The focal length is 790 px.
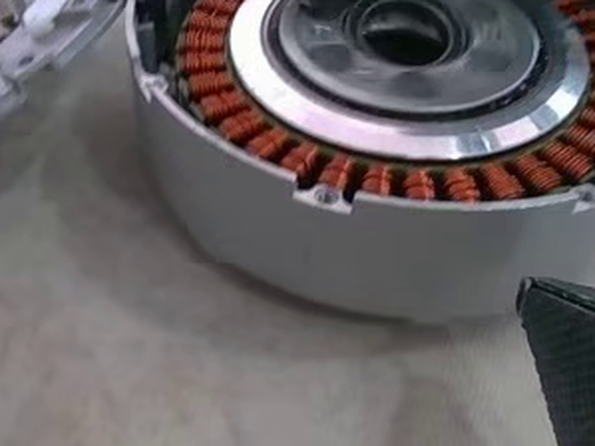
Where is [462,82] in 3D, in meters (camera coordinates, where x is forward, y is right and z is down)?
(0.125, 0.025, -0.021)

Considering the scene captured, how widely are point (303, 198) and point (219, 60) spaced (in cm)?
3.8

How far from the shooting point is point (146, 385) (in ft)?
0.368

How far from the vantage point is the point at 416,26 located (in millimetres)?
137

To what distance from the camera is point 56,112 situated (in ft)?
0.495

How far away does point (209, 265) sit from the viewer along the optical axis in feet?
0.420

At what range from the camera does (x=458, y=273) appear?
4.30 inches

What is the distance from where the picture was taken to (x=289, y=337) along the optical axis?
0.120 meters

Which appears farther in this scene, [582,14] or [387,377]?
[582,14]

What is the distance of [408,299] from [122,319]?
1.70 inches

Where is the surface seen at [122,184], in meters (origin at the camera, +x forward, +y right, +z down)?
(0.139, -0.031, -0.007)

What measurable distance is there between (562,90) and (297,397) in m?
0.062

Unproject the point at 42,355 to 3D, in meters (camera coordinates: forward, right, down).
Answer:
(0.114, -0.038, 0.020)

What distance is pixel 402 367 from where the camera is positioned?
11.7cm

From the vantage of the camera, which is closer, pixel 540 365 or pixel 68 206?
pixel 540 365

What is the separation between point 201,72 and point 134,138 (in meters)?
0.026

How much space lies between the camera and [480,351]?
0.120m

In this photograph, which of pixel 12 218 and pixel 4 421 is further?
pixel 12 218

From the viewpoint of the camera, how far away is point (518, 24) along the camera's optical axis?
0.445 ft

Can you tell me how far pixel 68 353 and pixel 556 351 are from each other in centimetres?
6.7

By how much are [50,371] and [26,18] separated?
0.194 ft
